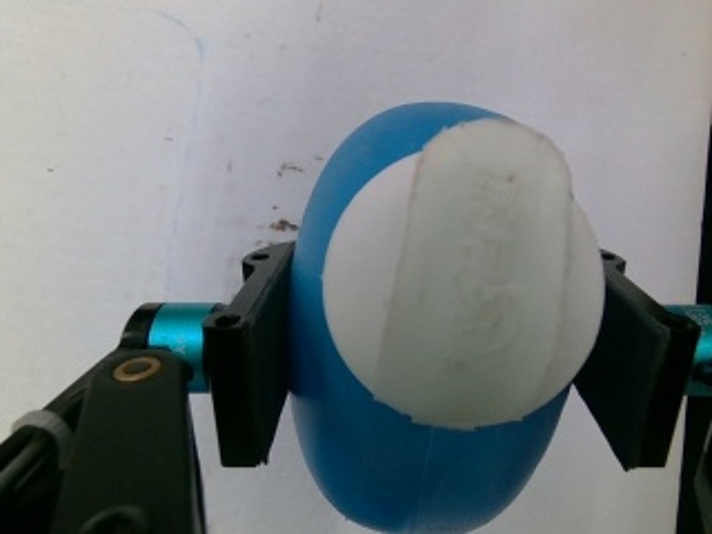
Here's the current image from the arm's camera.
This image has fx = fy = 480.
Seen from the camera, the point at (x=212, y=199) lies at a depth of 0.278 m.
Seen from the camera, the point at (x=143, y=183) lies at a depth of 0.281 m.
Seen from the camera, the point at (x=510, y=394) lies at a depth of 0.070 m.
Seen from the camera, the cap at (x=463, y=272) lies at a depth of 0.065 m.
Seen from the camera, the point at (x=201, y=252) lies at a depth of 0.276 m.
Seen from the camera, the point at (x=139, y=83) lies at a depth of 0.285 m.
